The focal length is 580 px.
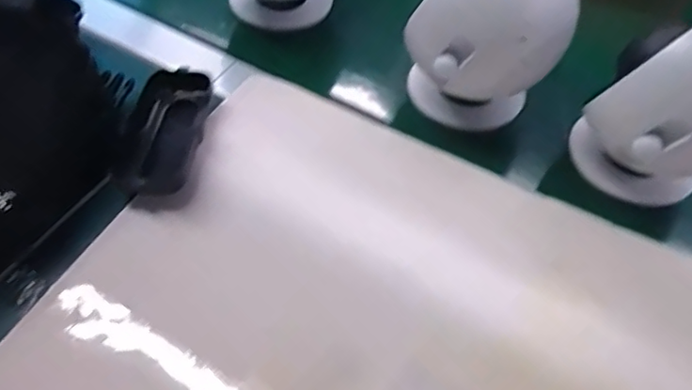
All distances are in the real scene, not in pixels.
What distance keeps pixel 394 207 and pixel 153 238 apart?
6.62 inches

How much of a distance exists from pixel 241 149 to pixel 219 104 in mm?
55

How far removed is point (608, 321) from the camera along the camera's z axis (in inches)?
14.00

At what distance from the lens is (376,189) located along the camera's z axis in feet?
1.364

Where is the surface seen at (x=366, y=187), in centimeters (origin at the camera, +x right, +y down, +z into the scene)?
(1.4, -0.5, 41.6)

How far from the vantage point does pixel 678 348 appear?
34.6cm

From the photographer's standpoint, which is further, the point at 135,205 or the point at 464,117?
the point at 464,117

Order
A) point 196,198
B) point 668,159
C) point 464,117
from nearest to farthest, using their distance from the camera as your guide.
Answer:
point 668,159 → point 196,198 → point 464,117

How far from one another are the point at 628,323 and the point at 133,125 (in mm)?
352

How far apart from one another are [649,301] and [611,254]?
0.039 meters

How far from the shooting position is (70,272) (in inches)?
14.19

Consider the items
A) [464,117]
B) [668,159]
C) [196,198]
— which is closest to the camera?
[668,159]

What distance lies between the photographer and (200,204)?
40.2 cm

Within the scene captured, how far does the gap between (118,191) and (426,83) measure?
24.9 cm

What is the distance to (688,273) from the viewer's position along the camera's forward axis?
15.49 inches

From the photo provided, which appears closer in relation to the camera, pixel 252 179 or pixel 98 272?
pixel 98 272

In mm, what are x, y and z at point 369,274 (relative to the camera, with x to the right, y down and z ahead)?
(15, 54, 391)

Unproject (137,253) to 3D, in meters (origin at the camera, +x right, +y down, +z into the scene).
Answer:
(-0.140, 0.039, 0.382)

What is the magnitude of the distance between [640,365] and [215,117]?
1.088ft

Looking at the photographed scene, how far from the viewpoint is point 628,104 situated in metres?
0.363

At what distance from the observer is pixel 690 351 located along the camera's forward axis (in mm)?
345

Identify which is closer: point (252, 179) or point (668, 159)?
point (668, 159)

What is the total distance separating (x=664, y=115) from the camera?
35.2cm
